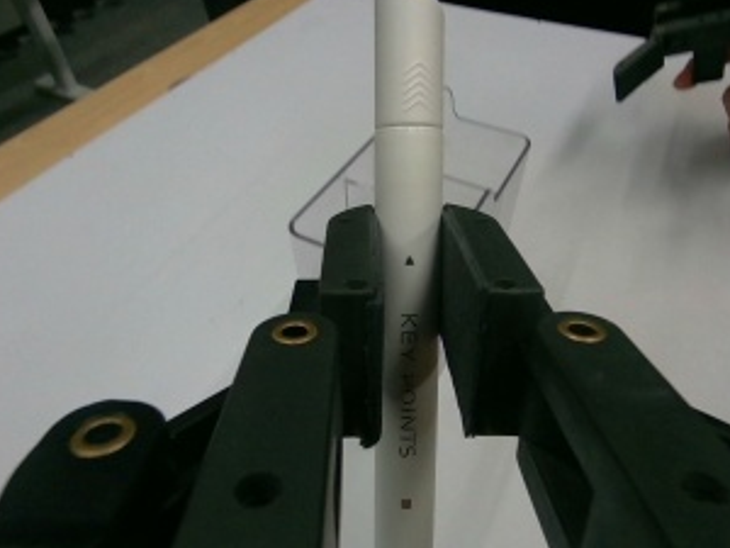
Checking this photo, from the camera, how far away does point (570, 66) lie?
1.628 ft

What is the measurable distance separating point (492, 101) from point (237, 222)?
25.0 centimetres

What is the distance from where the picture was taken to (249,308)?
0.314m

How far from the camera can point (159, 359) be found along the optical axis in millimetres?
292

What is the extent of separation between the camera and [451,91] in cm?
47.0

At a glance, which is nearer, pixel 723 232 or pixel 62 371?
pixel 62 371

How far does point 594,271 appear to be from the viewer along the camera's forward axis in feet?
1.060

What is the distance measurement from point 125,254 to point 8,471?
0.471ft

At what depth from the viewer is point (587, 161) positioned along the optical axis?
1.301 ft

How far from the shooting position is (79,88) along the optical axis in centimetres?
178.0

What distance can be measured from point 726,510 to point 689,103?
49.8cm

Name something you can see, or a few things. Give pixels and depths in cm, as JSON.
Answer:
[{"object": "pen", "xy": [407, 166], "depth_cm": 8.9}]

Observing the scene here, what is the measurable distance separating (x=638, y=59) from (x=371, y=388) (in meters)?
0.350

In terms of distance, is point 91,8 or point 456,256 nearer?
point 456,256

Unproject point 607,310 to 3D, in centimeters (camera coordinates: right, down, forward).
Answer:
(14.0, 2.1, 30.3)

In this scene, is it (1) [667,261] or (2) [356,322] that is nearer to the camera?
(2) [356,322]

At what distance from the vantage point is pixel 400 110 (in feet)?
0.286

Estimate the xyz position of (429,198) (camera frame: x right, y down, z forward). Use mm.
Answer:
(11, -13, 91)
